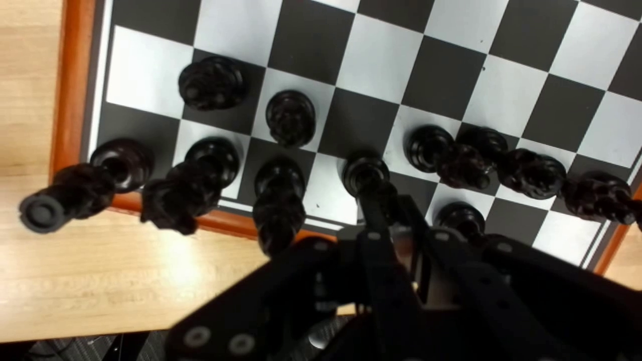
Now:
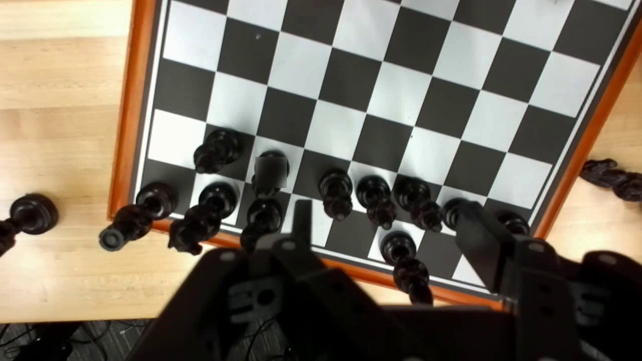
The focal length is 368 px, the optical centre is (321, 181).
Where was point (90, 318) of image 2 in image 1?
[34, 337]
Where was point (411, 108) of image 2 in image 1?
[485, 27]
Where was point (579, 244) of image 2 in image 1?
out of view
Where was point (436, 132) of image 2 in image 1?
[516, 63]
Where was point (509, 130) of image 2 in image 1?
[612, 59]
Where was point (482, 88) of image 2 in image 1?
[581, 1]
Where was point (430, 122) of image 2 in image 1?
[509, 48]
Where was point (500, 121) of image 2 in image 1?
[601, 46]
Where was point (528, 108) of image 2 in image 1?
[638, 28]
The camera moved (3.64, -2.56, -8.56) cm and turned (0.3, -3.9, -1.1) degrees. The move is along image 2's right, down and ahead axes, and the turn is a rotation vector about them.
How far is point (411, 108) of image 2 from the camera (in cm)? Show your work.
In image 1: (485, 27)
Lens distortion: small
Corrected for the turn = (485, 27) rotated by (-0.3, 3.9, 1.1) degrees = (519, 28)
Shift in x = 519 - 411 = 108 px
Pixels from centre = 519 - 321 = 198 px
Depth = (focal length * move right - pixels from centre * move ahead) / shift = (368 * 3.64 - 198 * (-8.56)) / 108 = (1339.52 - (-1694.88)) / 108 = 3034.4 / 108 = 28.1 cm
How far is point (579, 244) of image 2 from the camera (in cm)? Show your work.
In image 1: out of view, so can't triangulate
Depth by eye: about 33.2 cm
